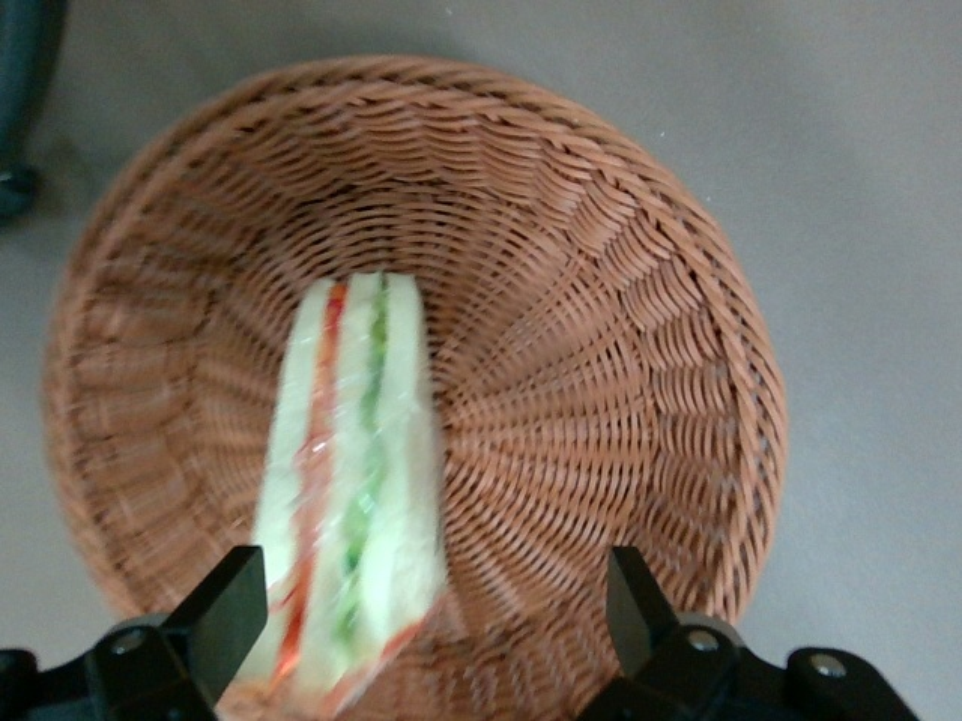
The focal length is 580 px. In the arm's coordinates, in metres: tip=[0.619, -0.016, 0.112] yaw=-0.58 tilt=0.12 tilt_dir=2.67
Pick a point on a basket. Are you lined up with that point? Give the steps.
Basket: at (632, 316)
Going straight down, the gripper lands at: (481, 446)
Error right in the image ≈ 0.063 m
Error up in the image ≈ 0.058 m
Image right, in the arm's axes = (cos(yaw), sin(yaw)) = (cos(-0.58), sin(-0.58)) = (0.836, -0.548)
Image up, in the arm's axes = (-sin(yaw), cos(yaw)) = (0.548, 0.836)
Move = error right × image right + error up × image up = 0.063 × (0.836, -0.548) + 0.058 × (0.548, 0.836) = (0.084, 0.014) m
Goal = tip + move = (0.619, -0.016) + (0.084, 0.014) = (0.703, -0.002) m
Length of the move = √(0.084² + 0.014²) = 0.085 m
Lined up (within 0.02 m)? 0.085 ≥ 0.02, so no
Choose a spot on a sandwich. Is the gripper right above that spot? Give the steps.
Sandwich: at (353, 479)
Going straight down, the gripper lands at: (481, 446)
Error right in the image ≈ -0.033 m
Error up in the image ≈ 0.012 m (measured parallel to the ground, though from here the point appears below the landing spot)
Image right, in the arm's axes = (cos(yaw), sin(yaw)) = (cos(-0.58), sin(-0.58)) = (0.836, -0.548)
Image up, in the arm's axes = (-sin(yaw), cos(yaw)) = (0.548, 0.836)
Move = error right × image right + error up × image up = -0.033 × (0.836, -0.548) + 0.012 × (0.548, 0.836) = (-0.021, 0.028) m
Goal = tip + move = (0.619, -0.016) + (-0.021, 0.028) = (0.598, 0.012) m
Length of the move = √((-0.021)² + 0.028²) = 0.035 m
Lined up (within 0.02 m)? 0.035 ≥ 0.02, so no
